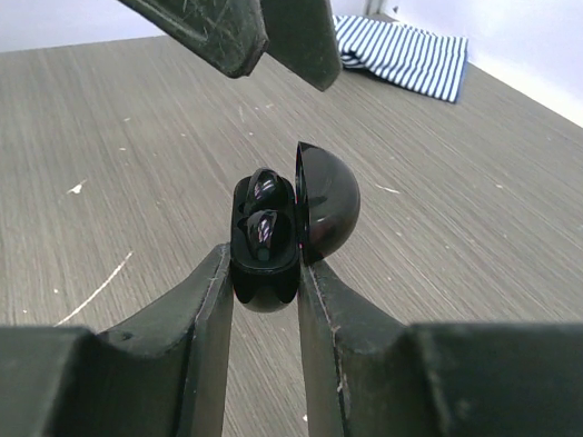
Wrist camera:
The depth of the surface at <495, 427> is 1.2 in.
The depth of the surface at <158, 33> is 26.2 in.
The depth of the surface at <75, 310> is 11.6 in.
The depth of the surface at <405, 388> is 1.6 in.
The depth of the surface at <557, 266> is 15.1 in.
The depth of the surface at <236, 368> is 11.0 in.
